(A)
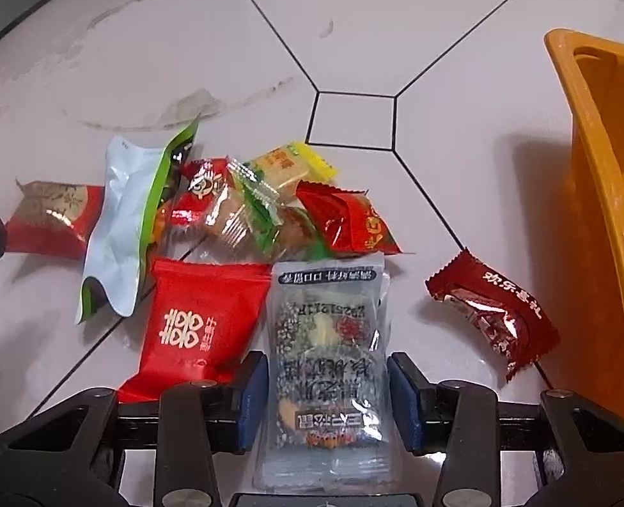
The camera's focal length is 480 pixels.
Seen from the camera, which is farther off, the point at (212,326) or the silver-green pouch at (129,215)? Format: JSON {"answer": "silver-green pouch at (129,215)"}
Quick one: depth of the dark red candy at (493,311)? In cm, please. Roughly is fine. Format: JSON {"answer_cm": 17}
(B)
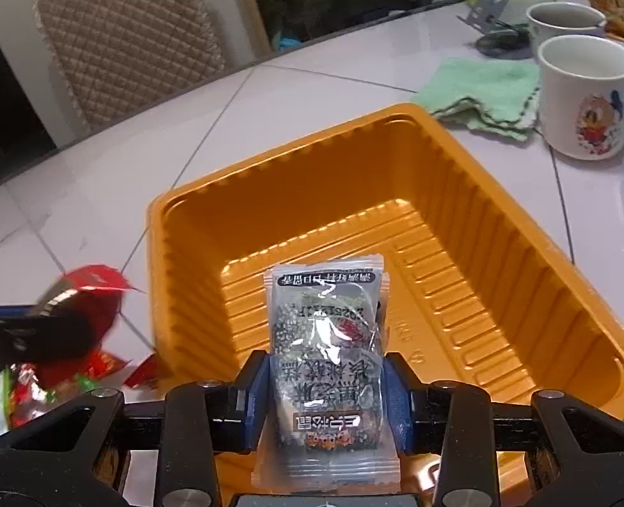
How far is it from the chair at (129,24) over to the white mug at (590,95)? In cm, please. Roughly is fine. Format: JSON {"answer_cm": 111}
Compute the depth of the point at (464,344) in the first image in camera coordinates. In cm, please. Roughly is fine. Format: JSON {"answer_cm": 18}
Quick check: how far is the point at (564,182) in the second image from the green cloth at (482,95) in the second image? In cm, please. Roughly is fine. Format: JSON {"answer_cm": 12}
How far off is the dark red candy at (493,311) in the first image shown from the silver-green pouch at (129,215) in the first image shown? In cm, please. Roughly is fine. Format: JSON {"answer_cm": 15}
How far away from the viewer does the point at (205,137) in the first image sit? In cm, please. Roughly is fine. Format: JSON {"answer_cm": 25}
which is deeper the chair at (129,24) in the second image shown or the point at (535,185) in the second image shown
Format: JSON {"answer": "chair at (129,24) in the second image shown"}
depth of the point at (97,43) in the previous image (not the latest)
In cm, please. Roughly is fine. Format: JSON {"answer_cm": 32}
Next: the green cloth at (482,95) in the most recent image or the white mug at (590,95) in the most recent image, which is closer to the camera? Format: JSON {"answer": "white mug"}
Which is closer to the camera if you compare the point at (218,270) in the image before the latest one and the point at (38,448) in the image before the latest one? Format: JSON {"answer": "point at (38,448) in the image before the latest one"}
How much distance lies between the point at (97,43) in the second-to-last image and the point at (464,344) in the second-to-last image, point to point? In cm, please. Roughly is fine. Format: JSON {"answer_cm": 34}
